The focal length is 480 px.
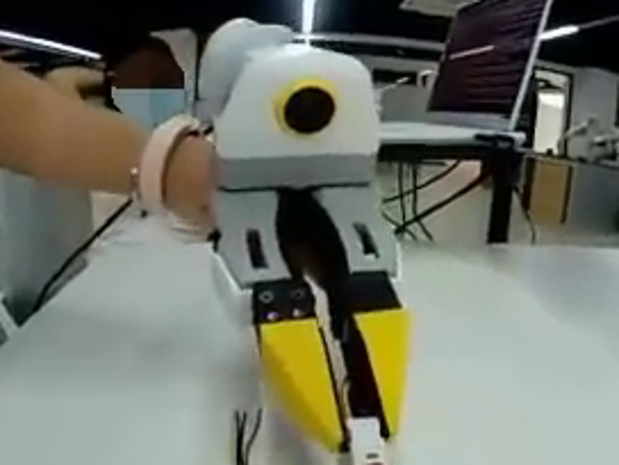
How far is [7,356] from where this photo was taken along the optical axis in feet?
0.980

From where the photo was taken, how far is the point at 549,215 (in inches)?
157.39

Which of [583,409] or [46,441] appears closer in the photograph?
[46,441]

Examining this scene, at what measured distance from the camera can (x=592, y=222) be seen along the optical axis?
152.76 inches

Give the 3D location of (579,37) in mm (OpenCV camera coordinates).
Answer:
(3146, -2506, 4861)

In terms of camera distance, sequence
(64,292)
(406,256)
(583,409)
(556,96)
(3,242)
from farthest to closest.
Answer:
(556,96) > (3,242) > (406,256) > (64,292) > (583,409)

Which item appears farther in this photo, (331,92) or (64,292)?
(64,292)

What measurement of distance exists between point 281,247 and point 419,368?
0.148 meters

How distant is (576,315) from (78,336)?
1.398ft

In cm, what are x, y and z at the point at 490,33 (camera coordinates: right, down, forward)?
(26.5, -31.6, 65.9)

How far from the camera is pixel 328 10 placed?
525.4cm

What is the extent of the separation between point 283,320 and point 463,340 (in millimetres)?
211

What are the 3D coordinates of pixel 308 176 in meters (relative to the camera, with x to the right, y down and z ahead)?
(-0.001, -0.026, 0.227)

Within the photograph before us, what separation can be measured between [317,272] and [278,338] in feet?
0.232

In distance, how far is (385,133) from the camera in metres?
0.566

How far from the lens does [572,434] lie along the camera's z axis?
216 millimetres

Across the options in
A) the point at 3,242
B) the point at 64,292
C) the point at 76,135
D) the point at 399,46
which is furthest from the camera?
the point at 399,46

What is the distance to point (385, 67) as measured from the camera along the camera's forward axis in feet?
18.988

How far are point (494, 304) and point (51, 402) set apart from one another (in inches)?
14.46

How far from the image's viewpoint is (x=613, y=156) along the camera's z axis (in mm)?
4254

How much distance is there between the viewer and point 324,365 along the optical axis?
16.0 centimetres

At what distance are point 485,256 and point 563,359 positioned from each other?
0.280m

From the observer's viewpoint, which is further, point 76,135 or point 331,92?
point 76,135
